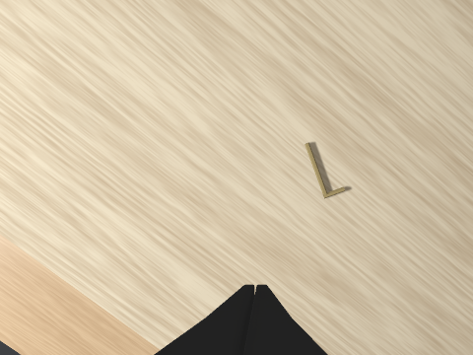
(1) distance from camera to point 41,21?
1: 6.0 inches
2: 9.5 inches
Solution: 2
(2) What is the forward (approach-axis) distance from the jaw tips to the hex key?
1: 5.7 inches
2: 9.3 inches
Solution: 1
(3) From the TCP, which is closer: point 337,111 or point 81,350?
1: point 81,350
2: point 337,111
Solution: 2
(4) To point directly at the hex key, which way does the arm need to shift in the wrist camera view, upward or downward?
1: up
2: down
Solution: 1
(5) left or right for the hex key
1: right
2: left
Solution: 1
